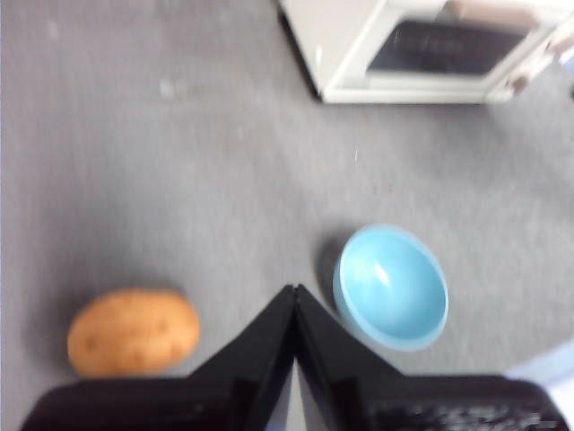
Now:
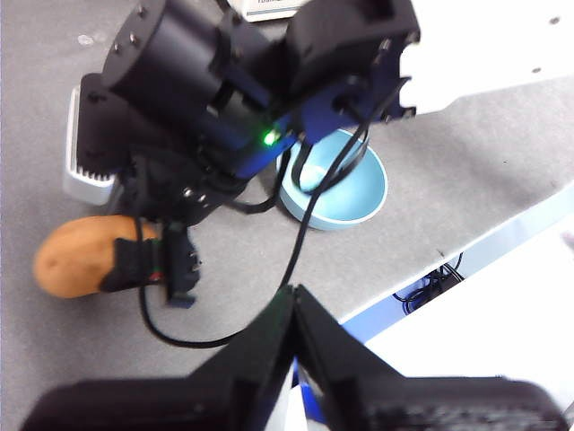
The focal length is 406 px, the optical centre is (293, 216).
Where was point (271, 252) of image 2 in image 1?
hidden
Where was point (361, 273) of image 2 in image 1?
hidden
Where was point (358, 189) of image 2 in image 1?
[412, 297]
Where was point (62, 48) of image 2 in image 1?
[142, 94]
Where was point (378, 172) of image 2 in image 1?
[438, 288]
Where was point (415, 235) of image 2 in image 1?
[461, 355]
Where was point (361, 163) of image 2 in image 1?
[421, 272]
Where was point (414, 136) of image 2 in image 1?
[471, 241]
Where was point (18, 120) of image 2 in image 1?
[87, 166]
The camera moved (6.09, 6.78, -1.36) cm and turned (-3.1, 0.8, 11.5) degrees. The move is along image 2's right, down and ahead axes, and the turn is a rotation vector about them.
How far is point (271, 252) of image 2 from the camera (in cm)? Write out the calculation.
Match in image 1: hidden, so can't triangulate
Depth by eye ≈ 41.7 cm
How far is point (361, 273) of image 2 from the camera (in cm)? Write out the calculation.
Match in image 1: hidden, so can't triangulate
Depth by eye ≈ 43.4 cm
